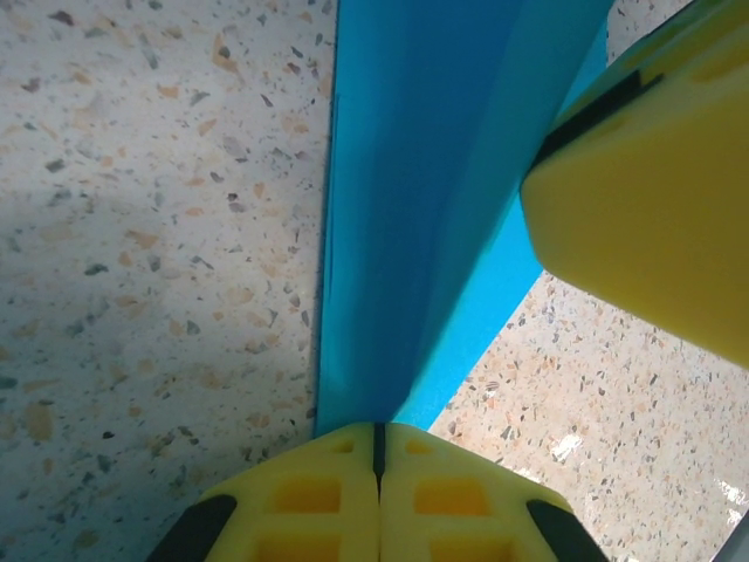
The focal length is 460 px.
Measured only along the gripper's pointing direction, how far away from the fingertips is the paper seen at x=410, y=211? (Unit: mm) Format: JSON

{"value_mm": 26}

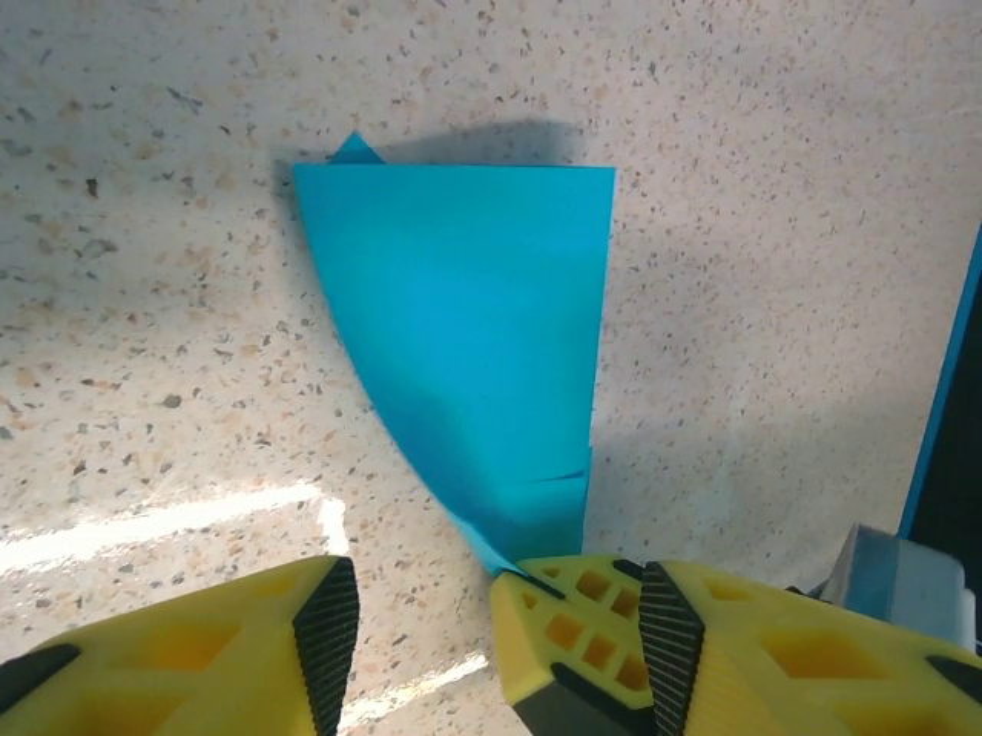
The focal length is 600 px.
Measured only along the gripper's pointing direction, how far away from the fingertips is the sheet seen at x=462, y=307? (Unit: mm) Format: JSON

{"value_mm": 96}

